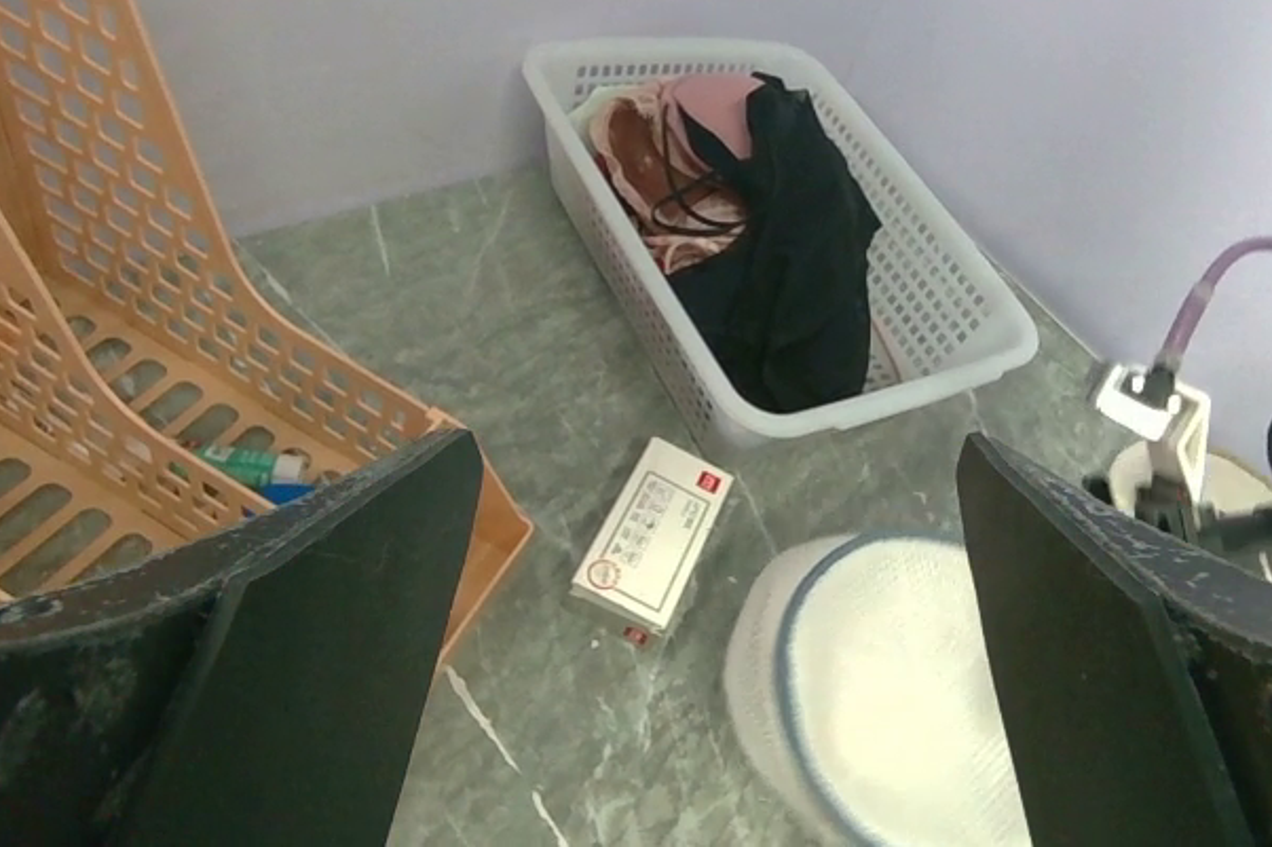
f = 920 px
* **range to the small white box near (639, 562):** 491 mm
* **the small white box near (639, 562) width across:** 55 mm
